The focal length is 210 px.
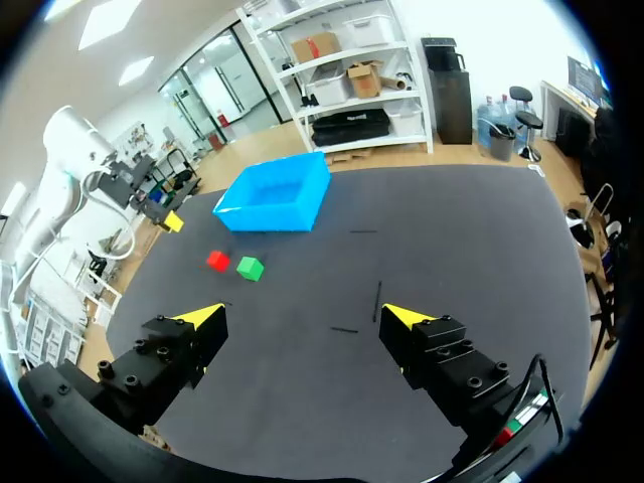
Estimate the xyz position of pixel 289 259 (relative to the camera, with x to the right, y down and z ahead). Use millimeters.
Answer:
(-38, 42, 368)

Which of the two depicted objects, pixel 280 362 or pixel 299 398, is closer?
pixel 299 398

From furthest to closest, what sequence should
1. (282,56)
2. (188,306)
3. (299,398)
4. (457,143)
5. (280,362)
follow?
(282,56) → (457,143) → (188,306) → (280,362) → (299,398)

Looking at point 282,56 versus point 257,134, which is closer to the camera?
point 282,56

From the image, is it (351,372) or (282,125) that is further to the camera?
(282,125)

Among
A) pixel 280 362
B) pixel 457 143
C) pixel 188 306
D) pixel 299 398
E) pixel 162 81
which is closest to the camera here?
pixel 299 398

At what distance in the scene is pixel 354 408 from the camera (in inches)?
7.03

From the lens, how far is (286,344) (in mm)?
265

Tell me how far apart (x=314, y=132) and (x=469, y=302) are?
195.8 cm

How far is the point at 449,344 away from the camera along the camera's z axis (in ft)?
0.204

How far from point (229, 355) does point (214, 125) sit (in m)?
4.542

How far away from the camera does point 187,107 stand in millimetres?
3335

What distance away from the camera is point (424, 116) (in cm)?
131.9

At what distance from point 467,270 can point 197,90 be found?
476.7 centimetres

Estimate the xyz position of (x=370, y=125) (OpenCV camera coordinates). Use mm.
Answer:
(511, -938, 1603)

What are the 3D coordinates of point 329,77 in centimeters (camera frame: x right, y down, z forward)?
(14.0, -118.4, 128.6)

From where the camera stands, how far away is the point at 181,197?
279.3 centimetres

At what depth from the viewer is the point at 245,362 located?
0.865 feet

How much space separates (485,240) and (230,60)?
424.7 cm

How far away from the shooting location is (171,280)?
1.513 ft

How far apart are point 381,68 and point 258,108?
2689mm

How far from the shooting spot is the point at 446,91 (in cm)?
113.3

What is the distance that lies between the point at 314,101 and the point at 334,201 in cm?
160.8
